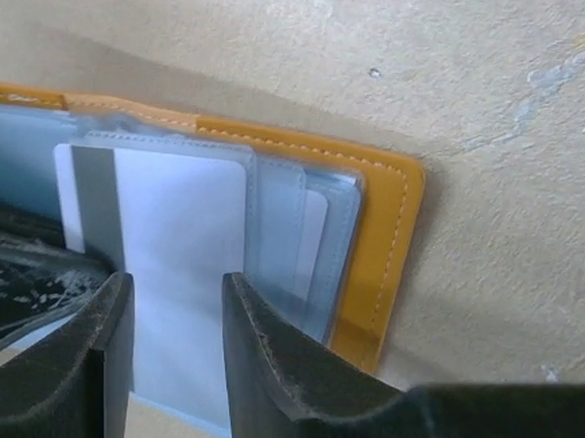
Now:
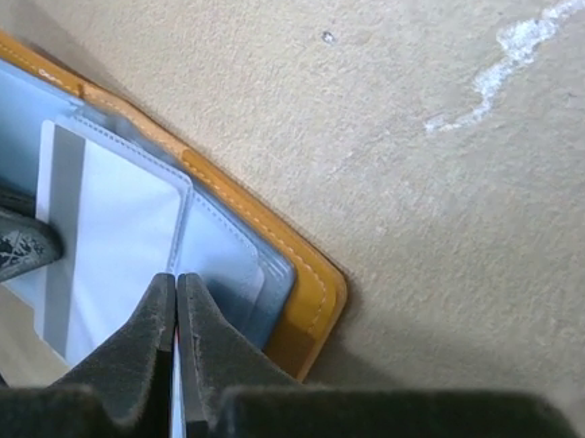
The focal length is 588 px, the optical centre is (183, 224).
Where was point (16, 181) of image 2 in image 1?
[24, 202]
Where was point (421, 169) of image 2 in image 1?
[460, 180]
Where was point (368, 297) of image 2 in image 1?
[413, 282]
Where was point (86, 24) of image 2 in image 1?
[103, 52]
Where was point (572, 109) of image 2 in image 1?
out of view
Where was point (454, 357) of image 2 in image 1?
[488, 331]
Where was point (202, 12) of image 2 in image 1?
[244, 47]
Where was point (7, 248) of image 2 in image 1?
moved
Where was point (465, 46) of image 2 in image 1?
[501, 84]
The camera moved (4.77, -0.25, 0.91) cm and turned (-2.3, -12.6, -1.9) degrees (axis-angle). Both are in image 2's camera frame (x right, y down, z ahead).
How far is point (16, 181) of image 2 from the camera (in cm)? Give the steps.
In image 1: (24, 202)
Lens distortion: small
With the camera's turn undone = (24, 202) rotated by (2.3, 12.6, 1.9) degrees = (158, 176)
Shift in x = 158 - 16 = 142 px
Pixels from centre = 158 - 183 = -25 px
Depth = (focal length * move right - pixels from centre * move ahead) / shift = (588 * 4.77 - (-25) * 0.91) / 142 = (2804.76 - (-22.75)) / 142 = 2827.51 / 142 = 19.9 cm
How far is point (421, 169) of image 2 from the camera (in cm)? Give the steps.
In image 1: (460, 180)
Lens distortion: small
With the camera's turn undone = (460, 180) rotated by (2.3, 12.6, 1.9) degrees = (643, 161)
Shift in x = 643 - 421 = 222 px
Pixels from centre = 643 - 183 = 460 px
Depth = (focal length * move right - pixels from centre * move ahead) / shift = (588 * 4.77 - 460 * 0.91) / 222 = (2804.76 - 418.6) / 222 = 2386.16 / 222 = 10.7 cm
